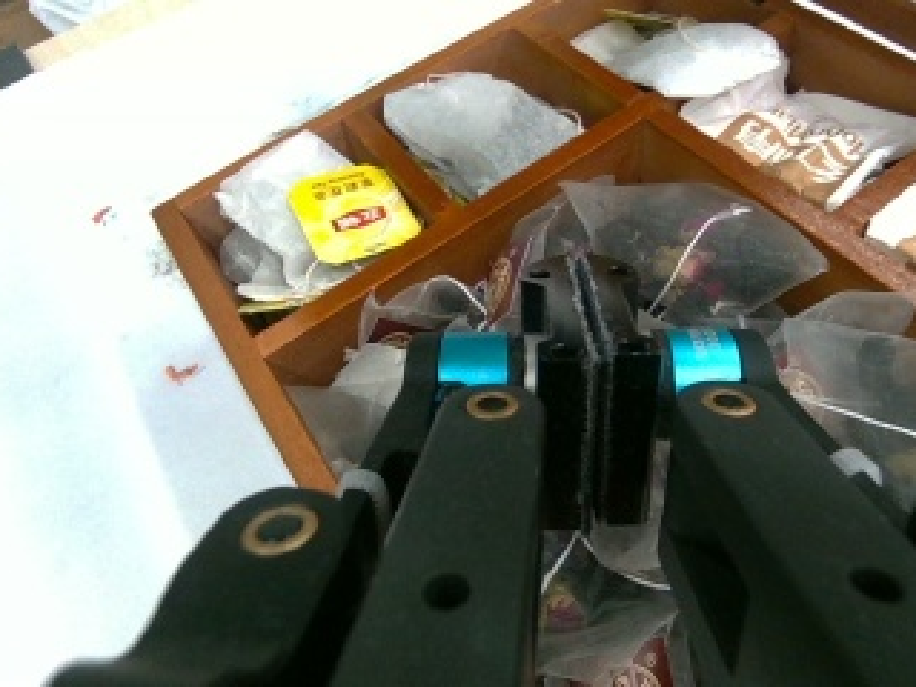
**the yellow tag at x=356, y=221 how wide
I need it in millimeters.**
About 26 millimeters across.

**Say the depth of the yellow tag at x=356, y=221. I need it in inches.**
Depth: 6.5 inches.

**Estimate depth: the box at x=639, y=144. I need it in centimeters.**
That's 17.3 centimeters.

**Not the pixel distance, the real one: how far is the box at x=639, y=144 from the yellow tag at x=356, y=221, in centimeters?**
Somewhere around 8.0 centimeters.

